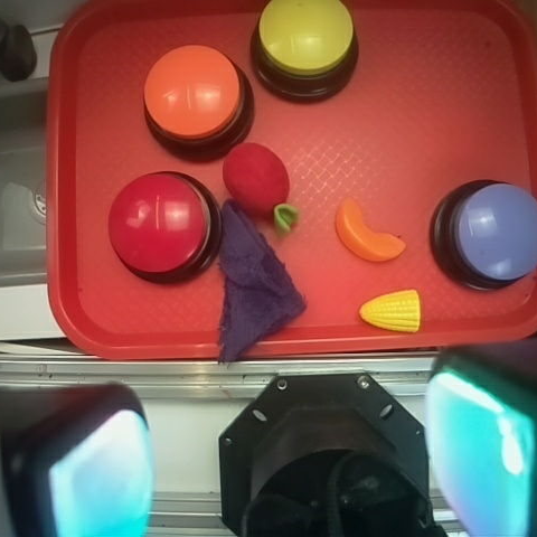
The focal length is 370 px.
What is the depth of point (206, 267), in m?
0.29
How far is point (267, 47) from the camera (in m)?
0.27
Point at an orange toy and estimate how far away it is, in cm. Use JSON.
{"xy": [366, 233], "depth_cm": 28.2}
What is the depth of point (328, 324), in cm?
29.1
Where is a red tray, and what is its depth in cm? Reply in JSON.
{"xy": [467, 68], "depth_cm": 29.8}
